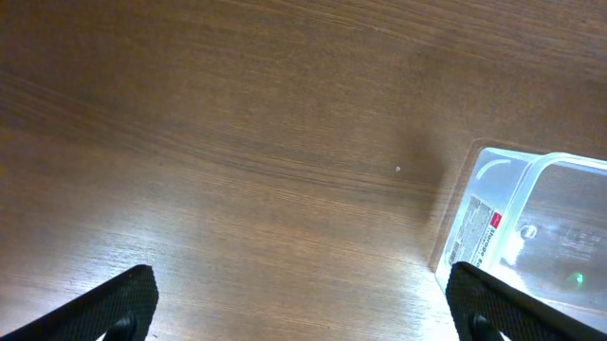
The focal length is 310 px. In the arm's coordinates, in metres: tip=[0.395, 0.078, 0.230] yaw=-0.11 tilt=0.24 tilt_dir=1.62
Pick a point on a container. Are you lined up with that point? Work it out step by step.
Container: at (527, 233)
Where the gripper would land: (312, 154)
Error right in the picture ~ 0.245 m
Error up in the picture ~ -0.087 m
Picture right, in the arm's axes = (cos(yaw), sin(yaw)) = (cos(-0.11), sin(-0.11)) = (0.994, -0.110)
Picture up, in the arm's axes = (-sin(yaw), cos(yaw)) = (0.110, 0.994)
Move = error right * picture right + error up * picture up = 0.245 * (0.994, -0.110) + (-0.087) * (0.110, 0.994) = (0.234, -0.113) m
New position = tip + move = (0.395, 0.078) + (0.234, -0.113) = (0.629, -0.035) m
Length of the move = sqrt(0.234**2 + (-0.113)**2) = 0.260 m
Lined up (within 0.02 m)? 0.260 >= 0.02, so no
